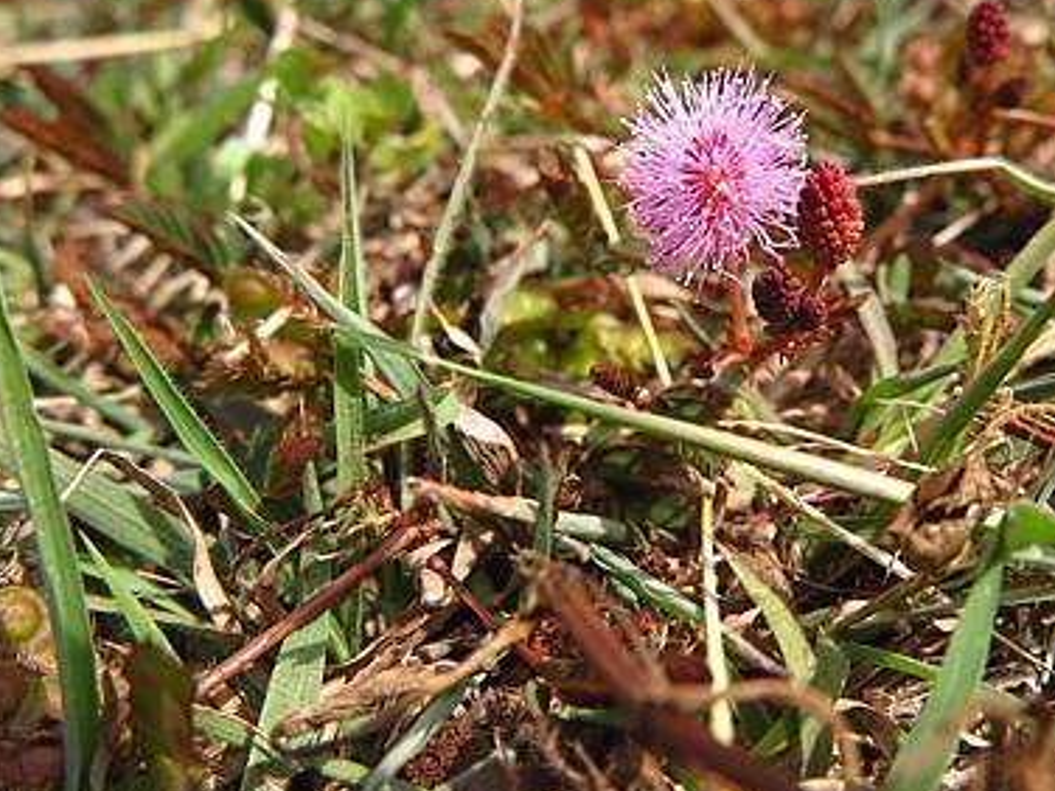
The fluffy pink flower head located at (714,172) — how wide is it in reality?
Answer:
1.7 cm
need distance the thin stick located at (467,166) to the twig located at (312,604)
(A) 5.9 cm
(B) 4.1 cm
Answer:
B
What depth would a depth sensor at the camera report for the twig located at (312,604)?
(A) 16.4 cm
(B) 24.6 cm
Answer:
A
